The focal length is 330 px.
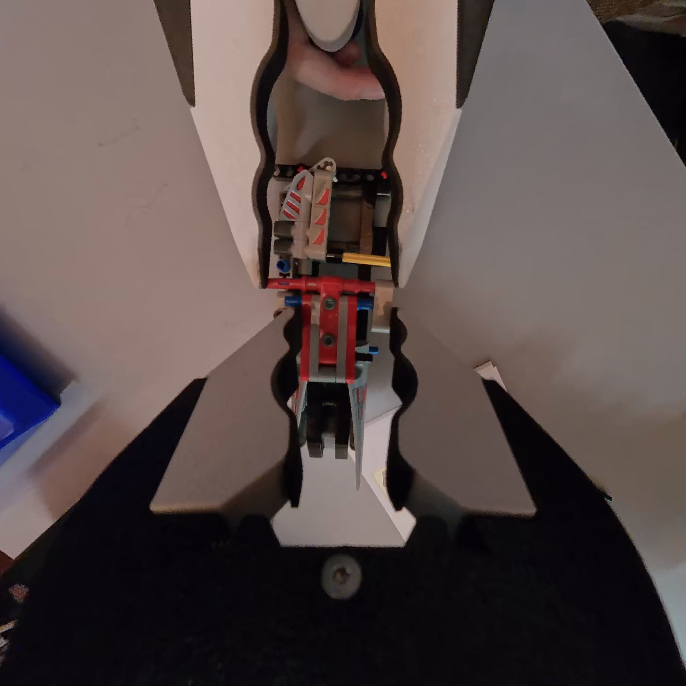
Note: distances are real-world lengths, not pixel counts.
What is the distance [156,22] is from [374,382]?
0.844 feet

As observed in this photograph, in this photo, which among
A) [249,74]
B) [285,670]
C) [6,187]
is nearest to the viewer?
[285,670]

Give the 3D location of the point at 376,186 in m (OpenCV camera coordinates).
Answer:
(0.020, -0.092, 0.197)

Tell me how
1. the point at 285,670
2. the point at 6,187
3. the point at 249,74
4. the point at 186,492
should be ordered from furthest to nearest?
1. the point at 6,187
2. the point at 249,74
3. the point at 186,492
4. the point at 285,670

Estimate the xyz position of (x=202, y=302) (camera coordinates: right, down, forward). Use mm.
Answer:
(-99, -28, 236)

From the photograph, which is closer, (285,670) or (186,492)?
(285,670)

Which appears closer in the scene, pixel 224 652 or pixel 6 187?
pixel 224 652

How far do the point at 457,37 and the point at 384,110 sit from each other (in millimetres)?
112

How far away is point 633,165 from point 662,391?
0.162 m

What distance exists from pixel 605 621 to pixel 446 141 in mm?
129

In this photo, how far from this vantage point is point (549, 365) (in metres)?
0.244

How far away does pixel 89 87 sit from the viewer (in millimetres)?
204

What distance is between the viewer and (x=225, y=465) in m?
0.070

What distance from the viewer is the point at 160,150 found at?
21.2 centimetres

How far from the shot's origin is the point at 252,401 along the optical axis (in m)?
0.087

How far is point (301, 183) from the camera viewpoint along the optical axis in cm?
15.4

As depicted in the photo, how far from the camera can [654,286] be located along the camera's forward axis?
9.02 inches

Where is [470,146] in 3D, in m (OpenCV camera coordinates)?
(0.080, -0.123, 0.210)

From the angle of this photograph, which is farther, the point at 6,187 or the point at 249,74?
the point at 6,187

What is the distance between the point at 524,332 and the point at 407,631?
0.766ft

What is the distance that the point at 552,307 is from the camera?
23.4cm

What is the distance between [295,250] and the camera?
157mm

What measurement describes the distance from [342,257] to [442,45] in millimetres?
83
